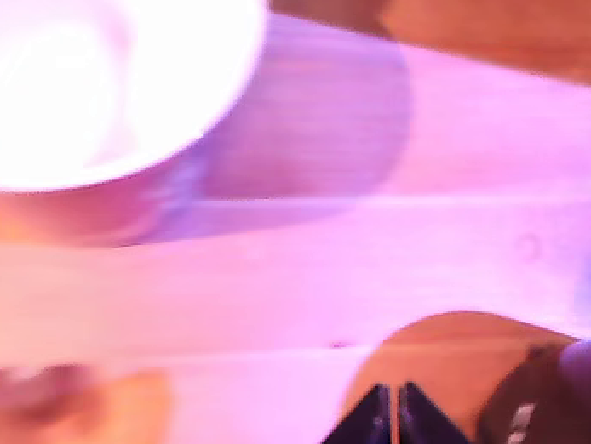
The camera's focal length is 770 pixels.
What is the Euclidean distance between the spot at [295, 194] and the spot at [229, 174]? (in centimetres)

2.2 centimetres

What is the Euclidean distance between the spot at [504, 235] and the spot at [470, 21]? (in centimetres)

7.9 centimetres

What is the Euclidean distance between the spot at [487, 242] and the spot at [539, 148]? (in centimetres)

4.0 centimetres

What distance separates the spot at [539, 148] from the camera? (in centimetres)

26.2 centimetres

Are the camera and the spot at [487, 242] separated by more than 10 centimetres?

Yes

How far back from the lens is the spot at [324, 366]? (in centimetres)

23.6 centimetres

